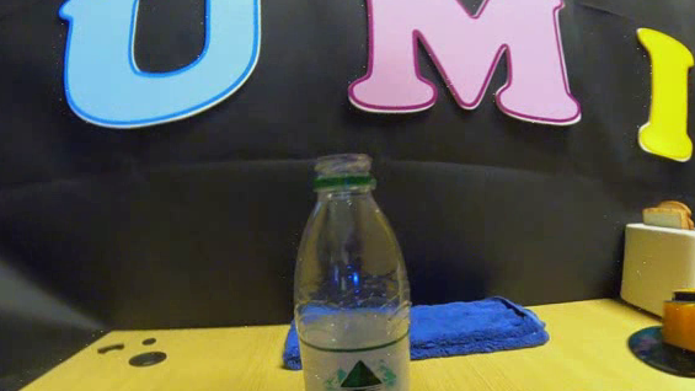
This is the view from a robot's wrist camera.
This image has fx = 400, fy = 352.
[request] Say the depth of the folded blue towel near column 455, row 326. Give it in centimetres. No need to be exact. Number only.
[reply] 46
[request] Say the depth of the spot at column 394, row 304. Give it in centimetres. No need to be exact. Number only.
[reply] 17
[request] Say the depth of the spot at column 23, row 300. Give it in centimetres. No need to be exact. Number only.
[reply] 46
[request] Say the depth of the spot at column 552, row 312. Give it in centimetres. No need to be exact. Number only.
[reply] 53
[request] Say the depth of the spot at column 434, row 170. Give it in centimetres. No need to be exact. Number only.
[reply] 51
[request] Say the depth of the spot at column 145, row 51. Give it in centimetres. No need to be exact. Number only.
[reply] 45
